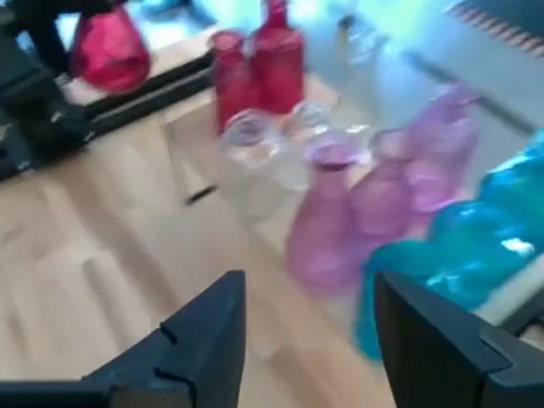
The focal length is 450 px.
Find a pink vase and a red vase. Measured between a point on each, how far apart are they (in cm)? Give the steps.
Pink vase: pixel (380, 196), depth ≈ 36.1 cm
Red vase: pixel (277, 61), depth ≈ 47.7 cm
Difference in the image plane ≈ 16.9 cm
Depth difference = 47.7 − 36.1 = 11.6 cm
Straight-line distance = √(difference in the image plane² + depth difference²) = √(16.9² + 11.6²) = 20.5 cm
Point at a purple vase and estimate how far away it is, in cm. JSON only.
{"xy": [322, 244], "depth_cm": 34.9}
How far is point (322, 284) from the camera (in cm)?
38.0
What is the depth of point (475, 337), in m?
0.07
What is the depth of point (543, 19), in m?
2.39
